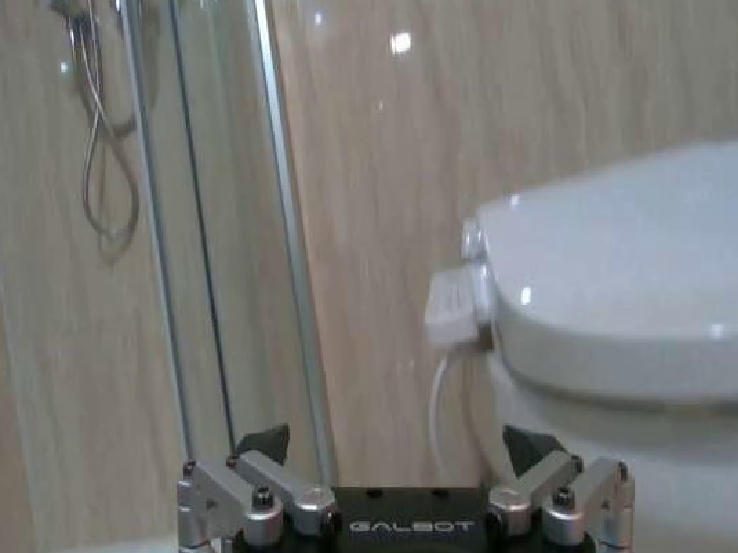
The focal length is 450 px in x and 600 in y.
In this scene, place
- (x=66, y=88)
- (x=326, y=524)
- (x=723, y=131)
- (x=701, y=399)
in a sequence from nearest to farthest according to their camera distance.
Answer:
(x=326, y=524)
(x=701, y=399)
(x=723, y=131)
(x=66, y=88)

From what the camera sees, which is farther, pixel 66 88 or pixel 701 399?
pixel 66 88

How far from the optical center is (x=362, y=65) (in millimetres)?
1028

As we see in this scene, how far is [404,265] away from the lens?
3.289 ft

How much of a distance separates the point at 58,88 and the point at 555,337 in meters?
1.298

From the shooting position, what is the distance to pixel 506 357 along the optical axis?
46.3 centimetres

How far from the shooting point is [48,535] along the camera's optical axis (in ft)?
3.736

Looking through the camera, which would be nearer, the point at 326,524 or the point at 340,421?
the point at 326,524

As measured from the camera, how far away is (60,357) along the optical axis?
3.740 feet

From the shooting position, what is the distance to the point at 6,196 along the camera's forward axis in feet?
3.861

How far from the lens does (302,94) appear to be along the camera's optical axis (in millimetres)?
1052

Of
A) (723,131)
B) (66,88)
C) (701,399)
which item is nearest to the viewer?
(701,399)

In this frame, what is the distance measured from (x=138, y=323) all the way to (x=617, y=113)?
115.7cm

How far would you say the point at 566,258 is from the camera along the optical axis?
1.602 feet

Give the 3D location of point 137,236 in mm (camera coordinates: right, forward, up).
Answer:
(-575, 1111, 75)

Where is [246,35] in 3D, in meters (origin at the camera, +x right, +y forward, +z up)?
(-0.293, 1.073, 0.433)

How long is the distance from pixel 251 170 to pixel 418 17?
1.527 ft

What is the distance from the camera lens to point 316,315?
1.039 meters

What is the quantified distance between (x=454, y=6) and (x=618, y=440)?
2.783 ft

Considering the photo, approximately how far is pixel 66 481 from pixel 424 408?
3.031ft

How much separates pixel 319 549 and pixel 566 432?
32.6 cm

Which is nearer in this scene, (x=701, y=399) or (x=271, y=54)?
(x=701, y=399)

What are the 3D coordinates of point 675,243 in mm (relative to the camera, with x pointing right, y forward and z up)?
(297, 427, 24)
